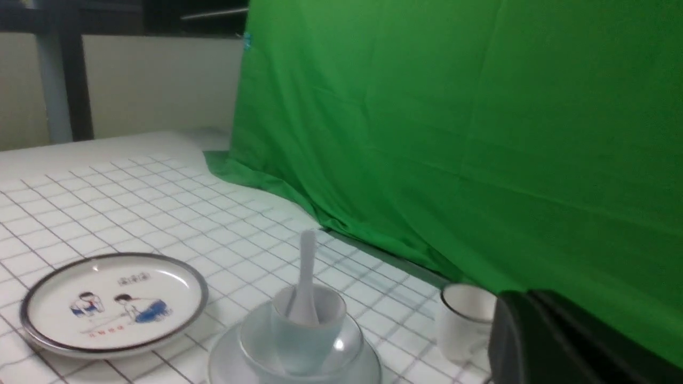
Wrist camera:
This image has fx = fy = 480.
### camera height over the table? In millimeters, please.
376

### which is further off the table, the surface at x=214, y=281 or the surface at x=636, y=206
surface at x=636, y=206

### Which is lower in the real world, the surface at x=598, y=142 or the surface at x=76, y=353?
surface at x=76, y=353

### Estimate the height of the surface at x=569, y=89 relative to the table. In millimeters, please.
310

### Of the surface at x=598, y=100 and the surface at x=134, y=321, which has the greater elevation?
surface at x=598, y=100

